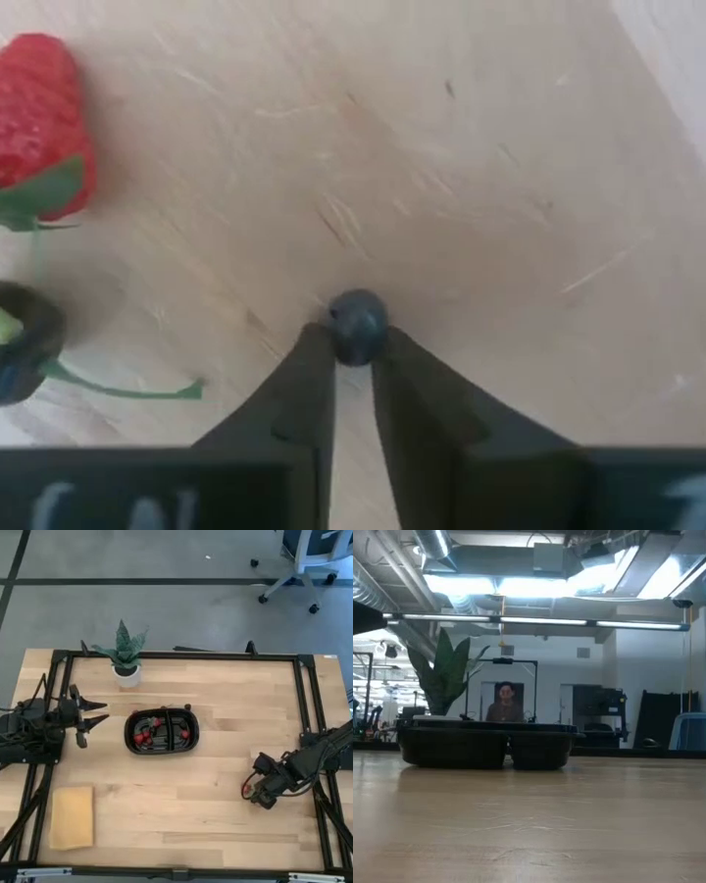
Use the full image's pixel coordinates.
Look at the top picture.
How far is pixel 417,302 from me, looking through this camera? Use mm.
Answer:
Approximately 106 mm.
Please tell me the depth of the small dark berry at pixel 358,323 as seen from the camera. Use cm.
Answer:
Approximately 10.2 cm.
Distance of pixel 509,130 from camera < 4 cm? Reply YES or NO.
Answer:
NO.
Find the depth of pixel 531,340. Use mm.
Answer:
Approximately 109 mm.
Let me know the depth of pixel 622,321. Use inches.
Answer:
Approximately 4.3 in.
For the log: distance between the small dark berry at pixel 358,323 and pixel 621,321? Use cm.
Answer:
Approximately 5.8 cm.
